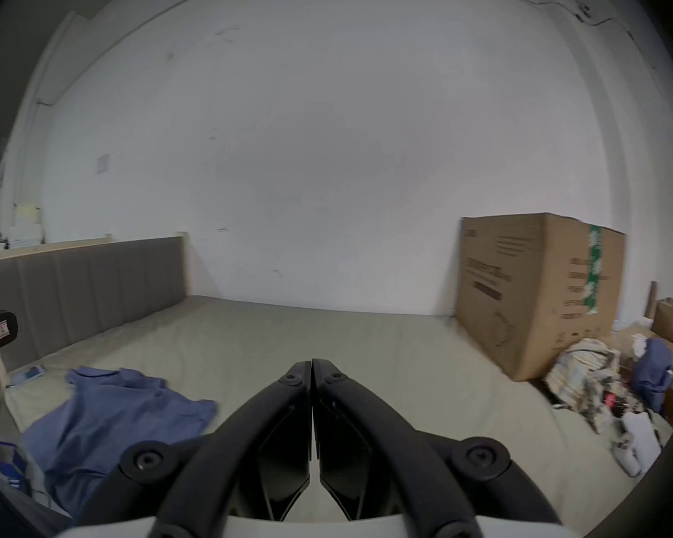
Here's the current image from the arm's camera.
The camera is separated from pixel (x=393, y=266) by 45 in.
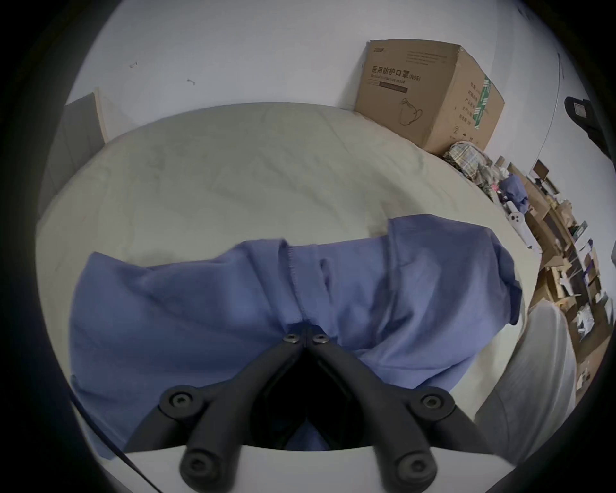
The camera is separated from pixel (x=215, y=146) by 11 in.
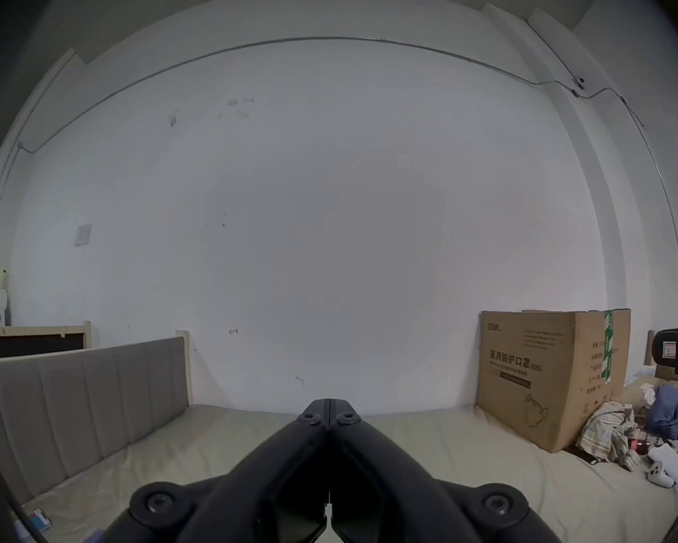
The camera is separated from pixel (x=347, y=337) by 44 in.
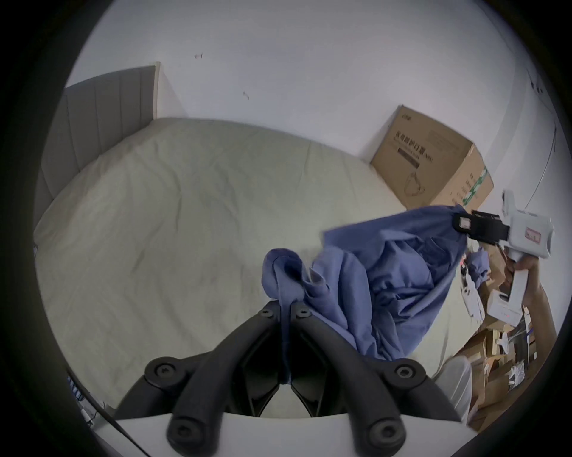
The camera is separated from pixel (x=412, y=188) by 28 in.
